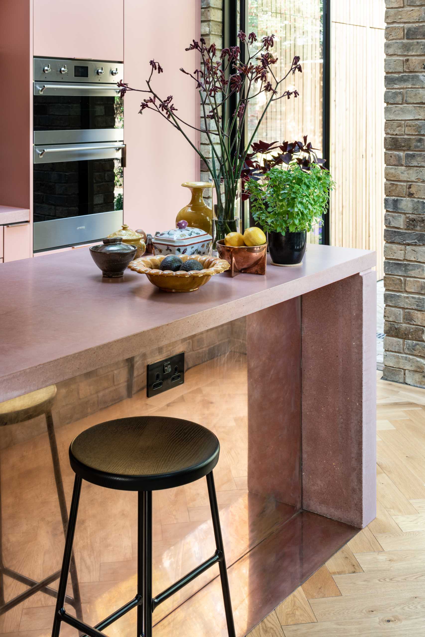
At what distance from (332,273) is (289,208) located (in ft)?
0.88

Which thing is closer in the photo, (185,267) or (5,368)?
(5,368)

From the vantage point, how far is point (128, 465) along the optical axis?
1.42 m

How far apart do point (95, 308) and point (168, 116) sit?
80 centimetres

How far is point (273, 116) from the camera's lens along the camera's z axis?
4762 mm

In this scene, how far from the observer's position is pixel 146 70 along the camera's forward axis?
4.46 m

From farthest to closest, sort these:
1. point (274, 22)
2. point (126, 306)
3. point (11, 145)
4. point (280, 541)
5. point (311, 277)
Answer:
1. point (274, 22)
2. point (11, 145)
3. point (280, 541)
4. point (311, 277)
5. point (126, 306)

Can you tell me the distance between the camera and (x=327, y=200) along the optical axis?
89.6 inches

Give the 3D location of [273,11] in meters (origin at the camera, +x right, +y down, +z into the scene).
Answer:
(0.42, -2.13, 4.66)

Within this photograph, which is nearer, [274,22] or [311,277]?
[311,277]

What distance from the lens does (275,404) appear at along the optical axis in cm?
251

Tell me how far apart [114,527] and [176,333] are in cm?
62

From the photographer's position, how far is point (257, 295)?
6.01ft

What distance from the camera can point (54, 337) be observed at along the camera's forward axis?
1441mm

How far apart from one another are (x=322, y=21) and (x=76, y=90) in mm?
1672

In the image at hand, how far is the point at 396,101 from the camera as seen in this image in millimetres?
3713

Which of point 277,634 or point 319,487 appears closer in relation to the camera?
point 277,634

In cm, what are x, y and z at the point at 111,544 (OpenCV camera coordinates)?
(-27, 62, 183)

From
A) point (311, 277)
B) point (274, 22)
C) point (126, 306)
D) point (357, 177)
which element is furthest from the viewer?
point (357, 177)

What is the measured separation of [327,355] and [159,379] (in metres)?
0.84

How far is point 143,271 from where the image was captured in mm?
1799

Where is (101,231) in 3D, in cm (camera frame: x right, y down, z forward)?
(-71, -56, 432)

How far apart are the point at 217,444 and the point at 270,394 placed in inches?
37.0
